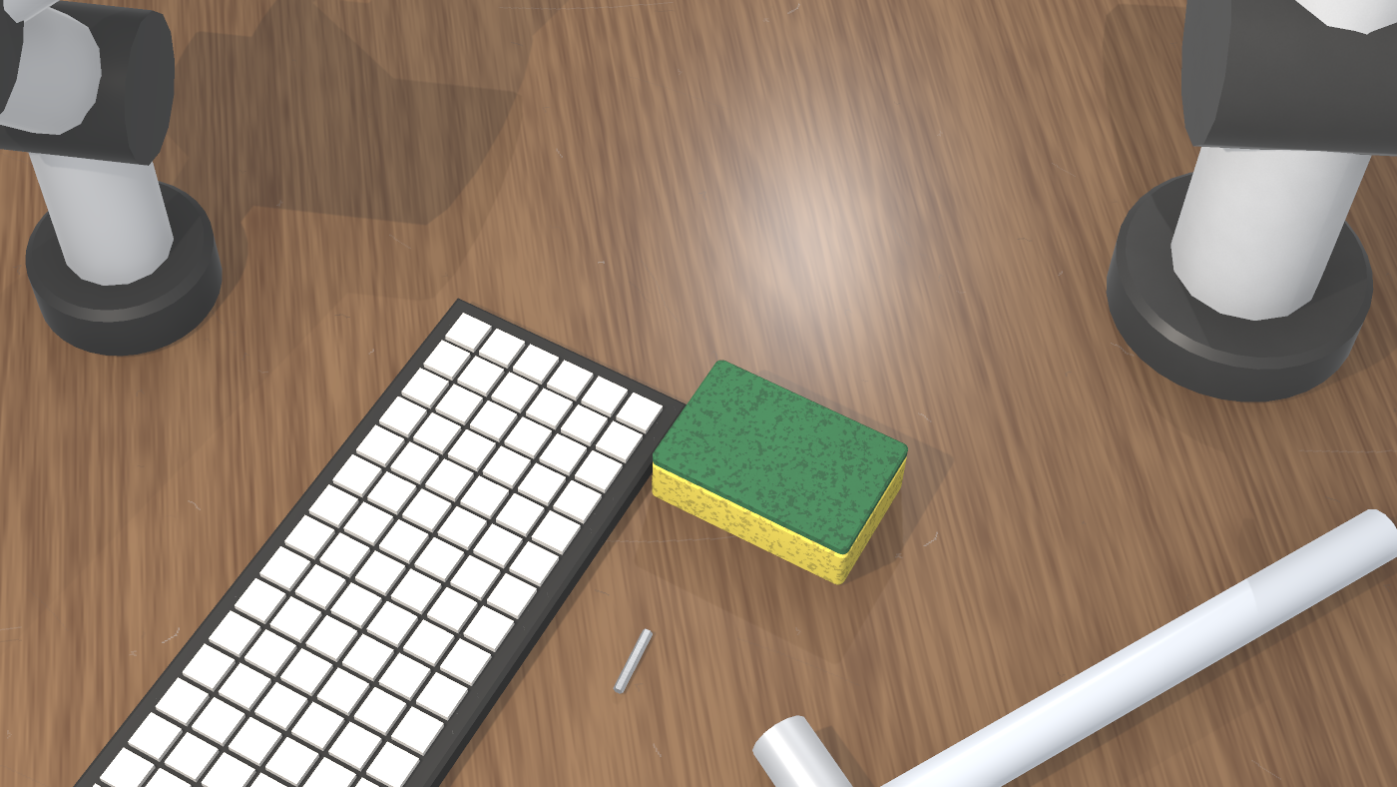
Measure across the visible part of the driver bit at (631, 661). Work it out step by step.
Real size: about 3.2 cm
Opposite edges: (617, 692), (647, 630)
Size in pixels = sqrt((647 - 617)^2 + (692 - 630)^2) = 69 px
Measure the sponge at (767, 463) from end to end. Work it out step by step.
Real size: about 10.4 cm
Opposite edges: (676, 419), (880, 519)
Size in pixels = sqrt((880 - 676)^2 + (519 - 419)^2) = 227 px
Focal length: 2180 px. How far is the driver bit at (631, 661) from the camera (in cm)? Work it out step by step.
Depth = focal length * real size / size in pixels = 2180 * 3.2 / 69 = 101.1 cm
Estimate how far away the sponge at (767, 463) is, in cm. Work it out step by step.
Depth = focal length * real size / size in pixels = 2180 * 10.4 / 227 = 99.9 cm
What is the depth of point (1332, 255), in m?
1.066
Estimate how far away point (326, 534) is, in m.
0.981
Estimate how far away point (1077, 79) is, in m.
1.178
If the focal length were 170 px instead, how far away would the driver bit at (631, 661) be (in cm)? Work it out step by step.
Depth = focal length * real size / size in pixels = 170 * 3.2 / 69 = 7.9 cm
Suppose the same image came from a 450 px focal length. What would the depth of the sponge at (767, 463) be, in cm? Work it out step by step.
Depth = focal length * real size / size in pixels = 450 * 10.4 / 227 = 20.6 cm
